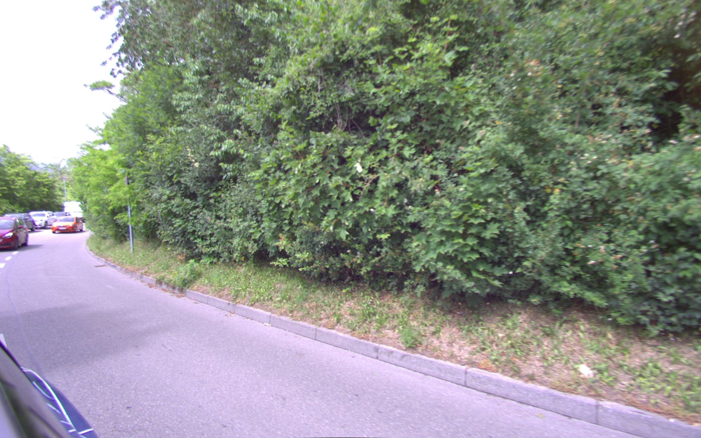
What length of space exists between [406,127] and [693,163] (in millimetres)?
2288

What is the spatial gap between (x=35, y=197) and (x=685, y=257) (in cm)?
6041

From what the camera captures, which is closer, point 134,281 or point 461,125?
point 461,125

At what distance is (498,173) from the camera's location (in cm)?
365

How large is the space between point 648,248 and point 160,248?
11112mm

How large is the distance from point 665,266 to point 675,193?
0.53m

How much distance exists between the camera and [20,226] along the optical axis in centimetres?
1955

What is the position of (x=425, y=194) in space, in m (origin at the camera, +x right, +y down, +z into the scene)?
(0.95, -0.27, 4.32)

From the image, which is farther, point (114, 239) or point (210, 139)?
point (114, 239)

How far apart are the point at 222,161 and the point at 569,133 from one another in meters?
6.86

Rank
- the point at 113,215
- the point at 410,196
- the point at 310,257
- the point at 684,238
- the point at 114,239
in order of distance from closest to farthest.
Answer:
the point at 684,238 < the point at 410,196 < the point at 310,257 < the point at 113,215 < the point at 114,239

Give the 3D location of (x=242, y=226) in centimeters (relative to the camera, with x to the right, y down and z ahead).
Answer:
(-187, 15, 662)

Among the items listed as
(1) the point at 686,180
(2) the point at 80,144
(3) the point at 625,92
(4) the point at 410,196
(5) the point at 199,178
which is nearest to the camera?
(1) the point at 686,180

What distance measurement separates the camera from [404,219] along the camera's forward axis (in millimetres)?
4275

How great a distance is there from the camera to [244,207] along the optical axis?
7173mm

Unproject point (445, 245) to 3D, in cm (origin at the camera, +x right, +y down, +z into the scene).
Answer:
(101, 28, 370)

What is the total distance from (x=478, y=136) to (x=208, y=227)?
577cm

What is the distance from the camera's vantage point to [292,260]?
20.7ft

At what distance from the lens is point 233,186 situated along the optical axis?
7.84m

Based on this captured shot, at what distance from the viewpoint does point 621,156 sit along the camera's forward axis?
2936 mm

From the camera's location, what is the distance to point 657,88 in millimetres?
3695

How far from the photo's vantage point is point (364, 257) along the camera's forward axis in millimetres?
4653

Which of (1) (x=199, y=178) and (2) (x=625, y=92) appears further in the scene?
(1) (x=199, y=178)
